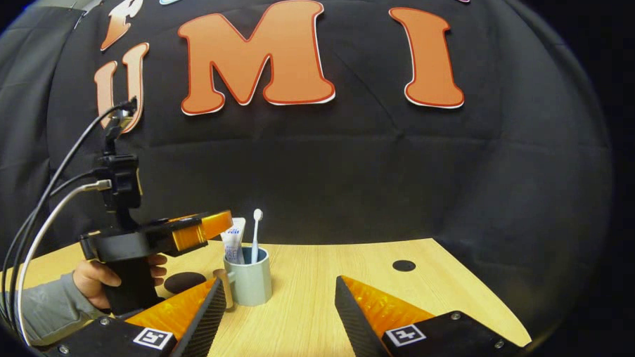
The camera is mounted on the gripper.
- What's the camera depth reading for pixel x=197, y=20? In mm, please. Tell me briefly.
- The range from the camera to pixel x=197, y=20 is 368 millimeters.
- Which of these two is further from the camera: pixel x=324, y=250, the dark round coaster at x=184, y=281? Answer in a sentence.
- Of pixel x=324, y=250 and the dark round coaster at x=184, y=281, the camera is farther from pixel x=324, y=250.
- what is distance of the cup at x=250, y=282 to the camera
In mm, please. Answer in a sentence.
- As far as I can tell, the cup at x=250, y=282 is 302 millimeters from the camera.
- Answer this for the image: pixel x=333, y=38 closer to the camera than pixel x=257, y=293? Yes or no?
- No
